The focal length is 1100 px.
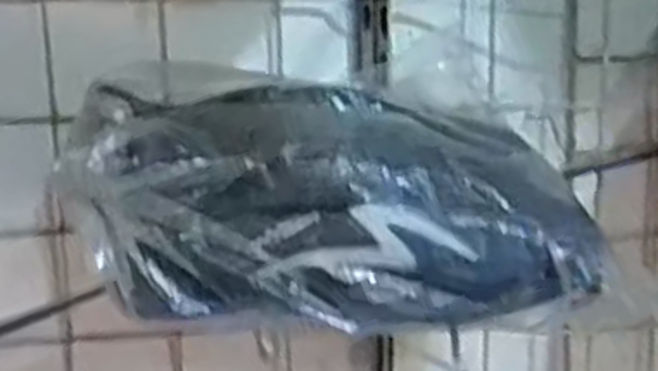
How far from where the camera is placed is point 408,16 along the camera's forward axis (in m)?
0.56

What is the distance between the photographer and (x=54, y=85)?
0.54 metres

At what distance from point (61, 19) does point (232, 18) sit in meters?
0.08

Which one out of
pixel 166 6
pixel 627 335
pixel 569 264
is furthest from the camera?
pixel 627 335

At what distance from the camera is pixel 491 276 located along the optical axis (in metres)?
0.42

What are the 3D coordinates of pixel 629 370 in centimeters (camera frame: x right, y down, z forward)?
(17.1, 10.5, 63.3)

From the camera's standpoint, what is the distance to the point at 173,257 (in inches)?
16.65

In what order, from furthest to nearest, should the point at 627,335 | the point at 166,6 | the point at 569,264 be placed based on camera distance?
the point at 627,335
the point at 166,6
the point at 569,264

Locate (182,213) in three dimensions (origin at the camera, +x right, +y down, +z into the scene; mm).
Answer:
(-56, 10, 418)

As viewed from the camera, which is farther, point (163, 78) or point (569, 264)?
point (163, 78)

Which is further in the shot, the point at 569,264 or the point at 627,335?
the point at 627,335

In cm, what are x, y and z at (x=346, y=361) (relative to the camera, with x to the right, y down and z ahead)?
(0.9, 9.5, 59.7)

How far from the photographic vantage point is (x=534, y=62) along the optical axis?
22.32 inches

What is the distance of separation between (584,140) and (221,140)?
0.22 meters

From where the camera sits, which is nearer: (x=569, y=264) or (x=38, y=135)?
(x=569, y=264)

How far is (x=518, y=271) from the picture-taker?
41.4cm

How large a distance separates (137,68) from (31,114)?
0.06 m

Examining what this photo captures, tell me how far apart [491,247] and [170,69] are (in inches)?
7.98

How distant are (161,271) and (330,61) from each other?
0.568 ft

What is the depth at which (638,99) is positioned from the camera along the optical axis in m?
0.59

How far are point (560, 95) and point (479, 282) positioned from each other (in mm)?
191

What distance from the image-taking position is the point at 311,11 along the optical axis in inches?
21.60

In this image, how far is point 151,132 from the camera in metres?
0.45
